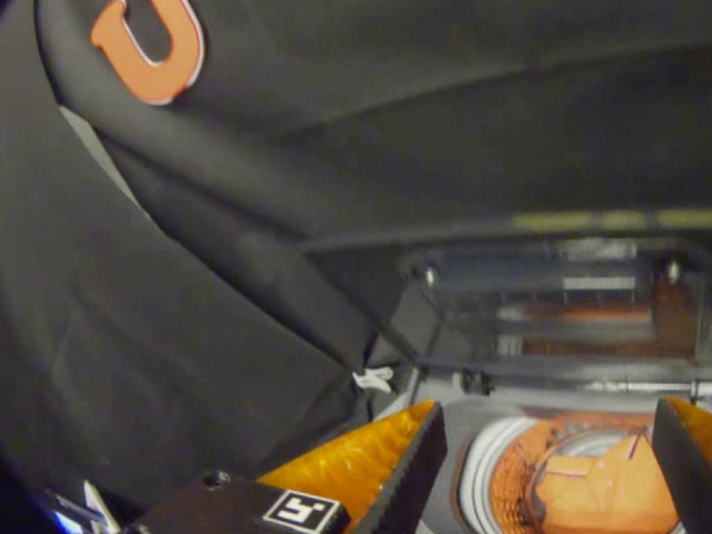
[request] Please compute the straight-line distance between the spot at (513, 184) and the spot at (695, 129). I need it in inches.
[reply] 10.5 in
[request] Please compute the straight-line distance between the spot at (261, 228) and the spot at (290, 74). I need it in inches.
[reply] 18.2 in
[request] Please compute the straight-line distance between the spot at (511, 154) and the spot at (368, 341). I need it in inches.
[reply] 34.8 in
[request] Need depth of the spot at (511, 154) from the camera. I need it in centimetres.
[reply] 50.7 cm
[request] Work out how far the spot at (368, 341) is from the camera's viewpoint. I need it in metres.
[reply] 1.260 m
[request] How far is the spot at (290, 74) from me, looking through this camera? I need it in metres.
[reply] 0.535 m
